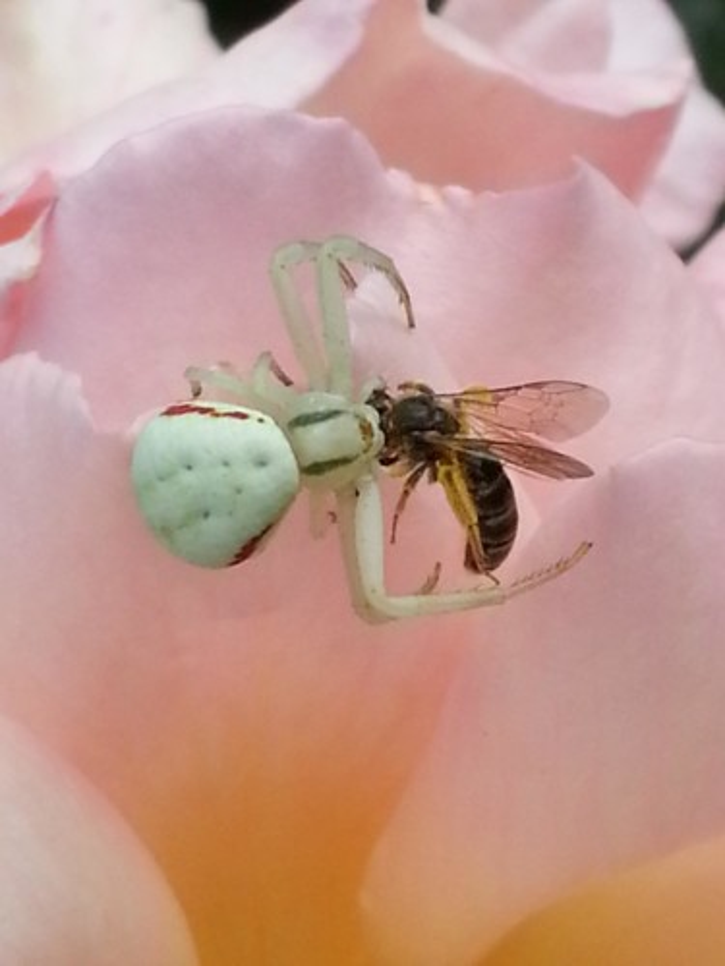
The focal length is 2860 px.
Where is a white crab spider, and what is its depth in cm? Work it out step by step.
Pixel: (287, 449)
Edges: (275, 252), (360, 615)
Span in the image = sqrt((360 - 275)**2 + (615 - 252)**2) = 373 px
Actual span ~ 1.4 cm
Depth = focal length * actual span / span in the image = 2860 * 1.4 / 373 = 10.7 cm
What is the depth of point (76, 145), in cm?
10.8
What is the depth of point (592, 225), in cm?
10.3
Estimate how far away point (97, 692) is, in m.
0.098
